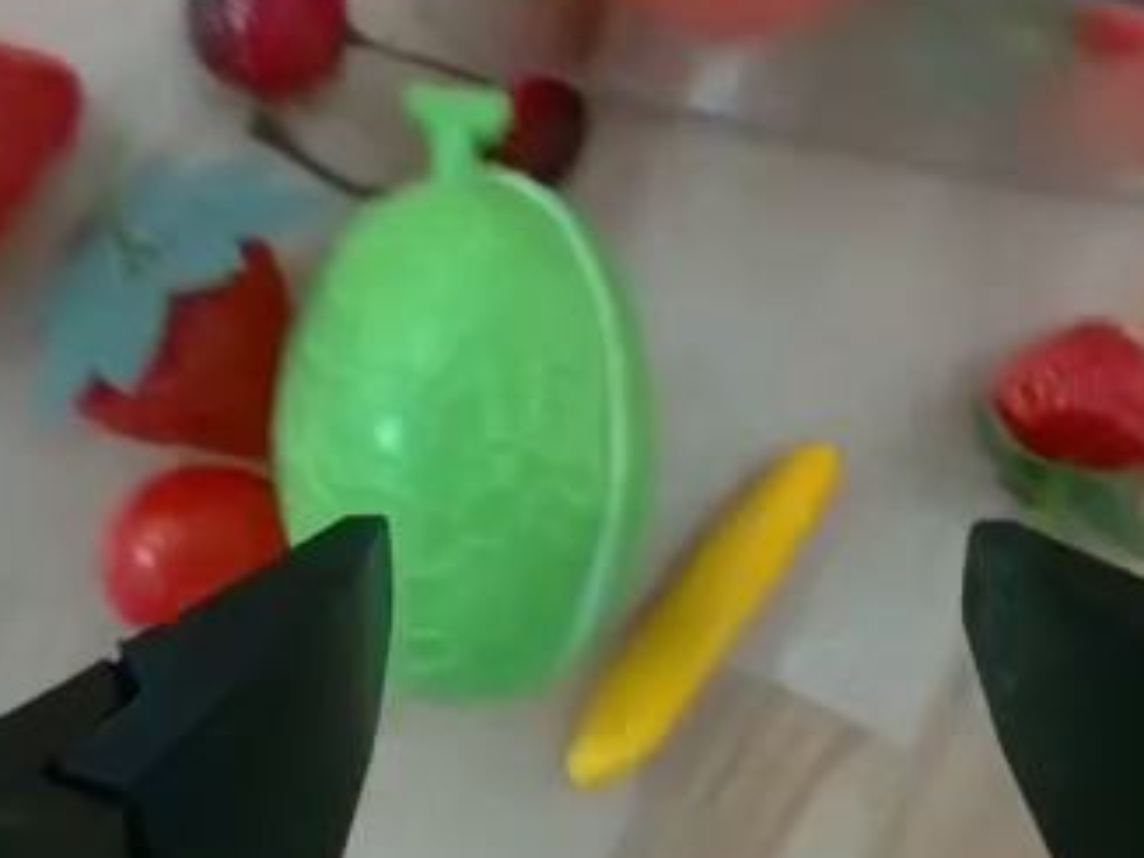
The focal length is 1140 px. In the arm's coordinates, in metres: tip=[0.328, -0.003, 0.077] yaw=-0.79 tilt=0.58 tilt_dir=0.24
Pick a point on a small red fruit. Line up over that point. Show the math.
Small red fruit: pixel (183, 541)
Where the gripper would land: (581, 557)
Gap right in the image ≈ -0.046 m
Gap up in the image ≈ 0.002 m
Image right, in the arm's axes = (cos(yaw), sin(yaw)) = (cos(-0.79), sin(-0.79)) = (0.704, -0.710)
Image up, in the arm's axes = (-sin(yaw), cos(yaw)) = (0.710, 0.704)
Move = gap right * image right + gap up * image up = -0.046 * (0.704, -0.710) + 0.002 * (0.710, 0.704) = (-0.031, 0.034) m
Goal = tip + move = (0.328, -0.003) + (-0.031, 0.034) = (0.297, 0.031) m
Distance to move = sqrt((-0.031)^2 + 0.034^2) = 0.046 m
Lined up before moving (within 0.02 m)? 0.046 >= 0.02, so no
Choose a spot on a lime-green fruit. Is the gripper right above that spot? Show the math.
Lime-green fruit: pixel (467, 411)
Where the gripper would land: (581, 557)
Gap right in the image ≈ -0.014 m
Gap up in the image ≈ 0.017 m
Image right, in the arm's axes = (cos(yaw), sin(yaw)) = (cos(-0.79), sin(-0.79)) = (0.704, -0.710)
Image up, in the arm's axes = (-sin(yaw), cos(yaw)) = (0.710, 0.704)
Move = gap right * image right + gap up * image up = -0.014 * (0.704, -0.710) + 0.017 * (0.710, 0.704) = (0.002, 0.022) m
Goal = tip + move = (0.328, -0.003) + (0.002, 0.022) = (0.330, 0.019) m
Distance to move = sqrt(0.002^2 + 0.022^2) = 0.022 m
Lined up (within 0.02 m)? 0.022 >= 0.02, so no
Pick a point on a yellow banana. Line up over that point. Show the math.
Yellow banana: pixel (701, 600)
Where the gripper would land: (581, 557)
Gap right in the image ≈ 0.032 m
Gap up in the image ≈ -0.008 m
Image right, in the arm's axes = (cos(yaw), sin(yaw)) = (cos(-0.79), sin(-0.79)) = (0.704, -0.710)
Image up, in the arm's axes = (-sin(yaw), cos(yaw)) = (0.710, 0.704)
Move = gap right * image right + gap up * image up = 0.032 * (0.704, -0.710) + (-0.008) * (0.710, 0.704) = (0.017, -0.028) m
Goal = tip + move = (0.328, -0.003) + (0.017, -0.028) = (0.345, -0.031) m
Distance to move = sqrt(0.017^2 + (-0.028)^2) = 0.033 m
Lined up before moving (within 0.02 m)? 0.033 >= 0.02, so no
